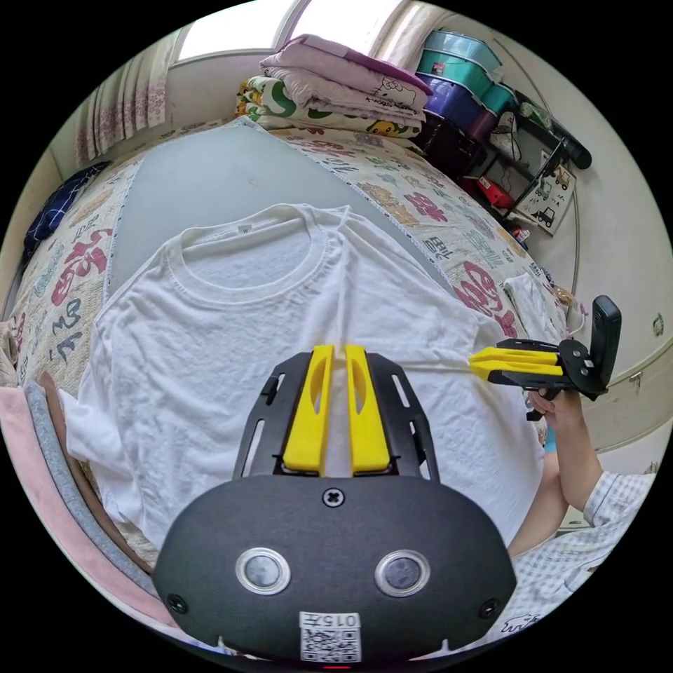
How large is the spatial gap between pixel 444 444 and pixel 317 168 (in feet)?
3.161

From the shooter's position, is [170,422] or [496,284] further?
[496,284]

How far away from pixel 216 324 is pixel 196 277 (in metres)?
0.119

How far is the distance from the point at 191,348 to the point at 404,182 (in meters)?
1.158

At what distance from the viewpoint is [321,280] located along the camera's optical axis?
0.375 metres

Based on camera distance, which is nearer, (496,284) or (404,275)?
(404,275)

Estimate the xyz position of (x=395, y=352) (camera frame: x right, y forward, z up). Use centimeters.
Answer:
(10.6, 35.6, -1.7)

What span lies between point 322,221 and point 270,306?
279 millimetres

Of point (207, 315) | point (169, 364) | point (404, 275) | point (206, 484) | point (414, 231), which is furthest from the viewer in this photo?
point (414, 231)

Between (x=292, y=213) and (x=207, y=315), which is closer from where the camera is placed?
(x=207, y=315)

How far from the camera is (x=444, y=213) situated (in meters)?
0.775

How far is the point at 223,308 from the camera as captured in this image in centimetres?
30.1

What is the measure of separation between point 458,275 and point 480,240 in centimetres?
51.4

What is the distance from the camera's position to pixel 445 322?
42.9cm

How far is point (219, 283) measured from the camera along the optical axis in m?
0.316

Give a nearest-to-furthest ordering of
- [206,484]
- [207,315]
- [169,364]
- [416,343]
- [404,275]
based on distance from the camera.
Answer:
[206,484], [169,364], [207,315], [416,343], [404,275]

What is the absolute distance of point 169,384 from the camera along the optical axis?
0.767ft

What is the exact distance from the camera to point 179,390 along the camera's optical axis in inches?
9.29

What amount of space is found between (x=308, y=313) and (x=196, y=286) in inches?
8.68

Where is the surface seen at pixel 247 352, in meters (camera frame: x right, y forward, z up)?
(-0.140, 0.288, -0.013)

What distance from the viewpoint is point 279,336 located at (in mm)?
311

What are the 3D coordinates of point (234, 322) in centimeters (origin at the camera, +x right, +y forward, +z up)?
(-17.1, 29.8, 3.5)

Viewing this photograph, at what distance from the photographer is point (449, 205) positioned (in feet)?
2.803
